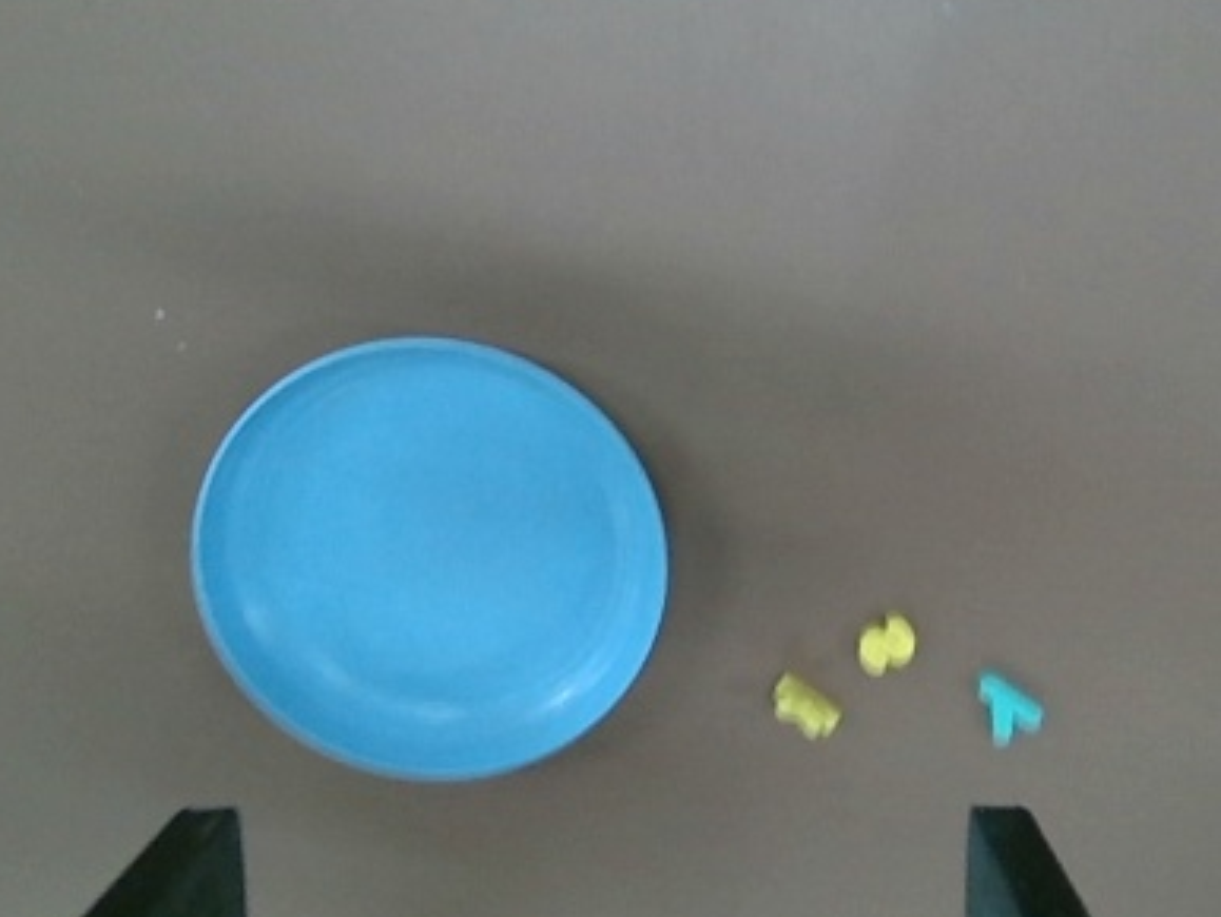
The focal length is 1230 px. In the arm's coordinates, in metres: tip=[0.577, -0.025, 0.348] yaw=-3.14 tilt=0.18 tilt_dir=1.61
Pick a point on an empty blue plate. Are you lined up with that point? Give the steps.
Empty blue plate: at (431, 554)
Going straight down, the gripper lands at: (655, 286)
Gap right in the image ≈ -0.099 m
Gap up in the image ≈ -0.115 m
Image right, in the arm's axes = (cos(yaw), sin(yaw)) = (cos(-3.14), sin(-3.14)) = (-1.000, -0.002)
Image up, in the arm's axes = (-sin(yaw), cos(yaw)) = (0.002, -1.000)
Move = gap right · image right + gap up · image up = -0.099 · (-1.000, -0.002) + (-0.115) · (0.002, -1.000) = (0.099, 0.115) m
Goal = tip + move = (0.577, -0.025) + (0.099, 0.115) = (0.676, 0.090) m
Distance to move = √(0.099² + 0.115²) = 0.152 m
Lined up (within 0.02 m)? 0.152 ≥ 0.02, so no
